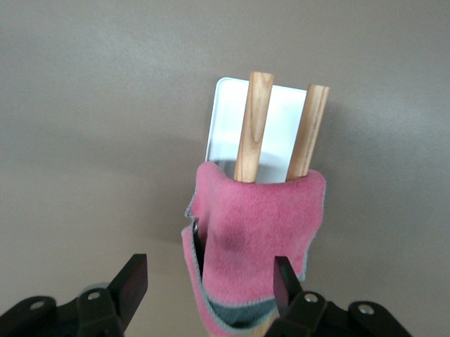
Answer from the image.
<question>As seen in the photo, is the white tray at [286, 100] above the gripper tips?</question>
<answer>Yes.</answer>
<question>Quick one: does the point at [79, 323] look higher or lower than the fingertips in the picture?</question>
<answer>In the picture, the point at [79, 323] appears lower than the fingertips.</answer>
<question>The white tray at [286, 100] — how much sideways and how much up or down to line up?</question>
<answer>0.072 m right and 0.126 m up.</answer>
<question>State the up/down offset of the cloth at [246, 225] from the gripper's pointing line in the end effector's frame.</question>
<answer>That's 0.025 m up, gripper frame.</answer>
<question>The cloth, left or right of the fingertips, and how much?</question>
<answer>Approximately 0.023 m right.</answer>
